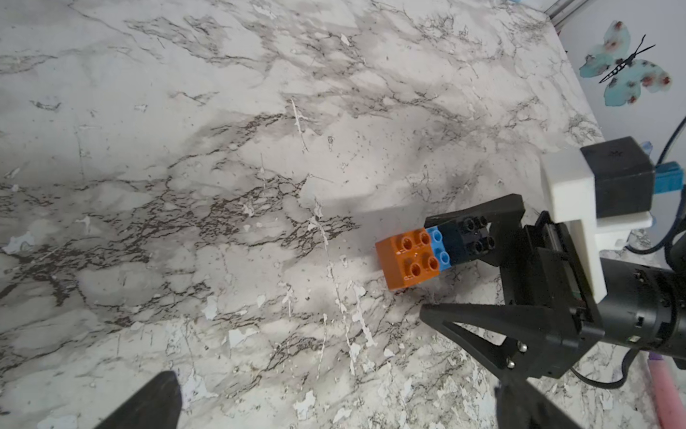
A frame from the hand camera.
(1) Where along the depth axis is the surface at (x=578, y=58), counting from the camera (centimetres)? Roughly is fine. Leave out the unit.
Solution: 66
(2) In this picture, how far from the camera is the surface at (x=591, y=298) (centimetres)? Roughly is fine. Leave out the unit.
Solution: 20
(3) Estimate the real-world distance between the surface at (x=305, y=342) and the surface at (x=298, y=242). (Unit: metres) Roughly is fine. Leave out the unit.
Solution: 0.07
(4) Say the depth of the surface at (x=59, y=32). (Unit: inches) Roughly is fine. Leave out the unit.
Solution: 8
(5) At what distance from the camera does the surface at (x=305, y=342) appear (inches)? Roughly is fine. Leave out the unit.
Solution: 9
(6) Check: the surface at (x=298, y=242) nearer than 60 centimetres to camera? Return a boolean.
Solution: true
